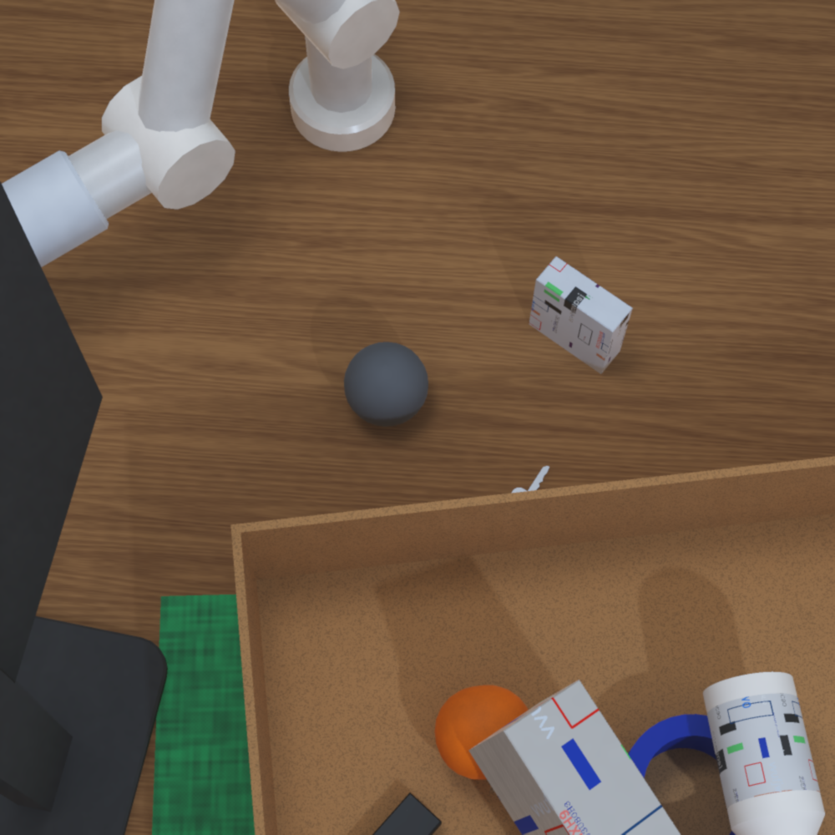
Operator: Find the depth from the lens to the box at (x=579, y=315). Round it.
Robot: 119 centimeters.
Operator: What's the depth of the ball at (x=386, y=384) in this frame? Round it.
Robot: 118 centimeters.
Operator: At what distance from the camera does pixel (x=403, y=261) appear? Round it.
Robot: 129 centimeters.
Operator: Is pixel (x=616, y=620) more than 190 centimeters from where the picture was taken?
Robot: No.
